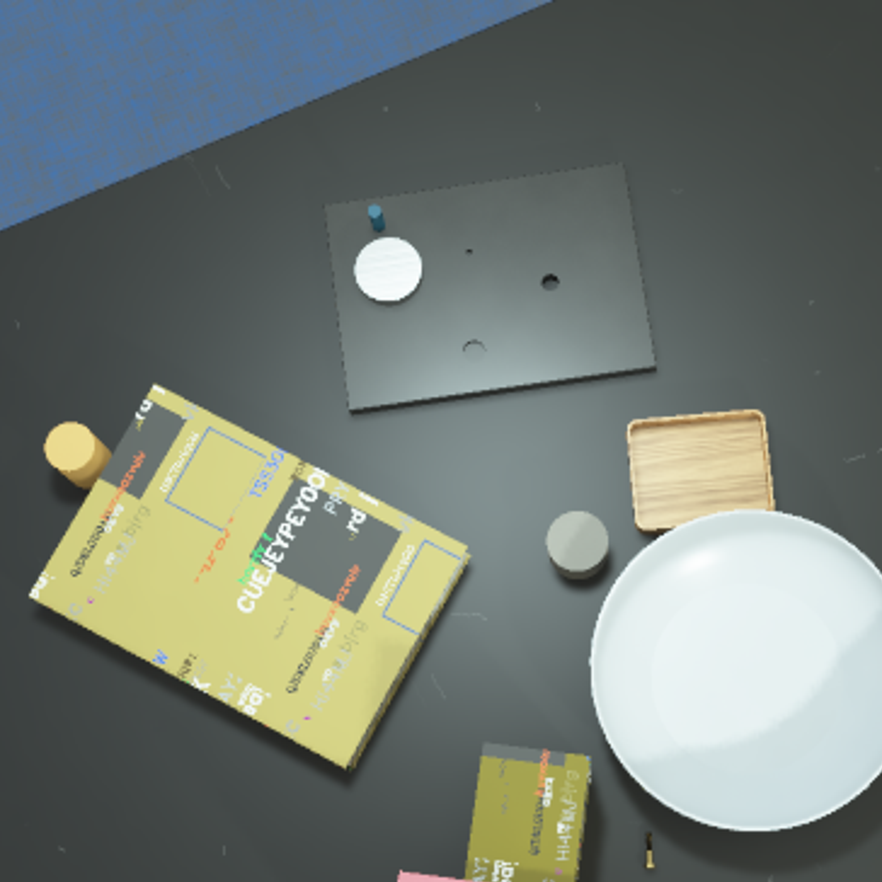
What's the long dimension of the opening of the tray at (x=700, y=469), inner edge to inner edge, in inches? 3
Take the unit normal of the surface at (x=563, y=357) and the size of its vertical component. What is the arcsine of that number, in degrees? 90
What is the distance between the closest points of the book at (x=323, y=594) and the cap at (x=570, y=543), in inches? 2
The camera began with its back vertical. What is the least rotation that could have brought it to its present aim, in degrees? 74
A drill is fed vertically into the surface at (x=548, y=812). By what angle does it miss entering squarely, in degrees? 0
